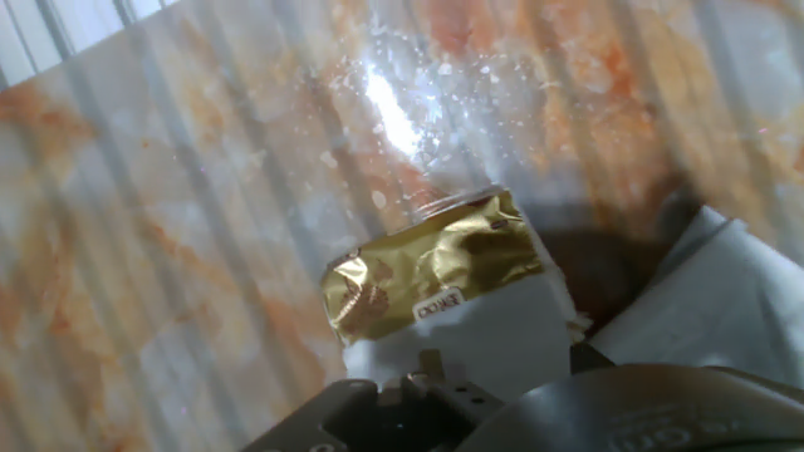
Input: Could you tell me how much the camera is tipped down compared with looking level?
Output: 83 deg.
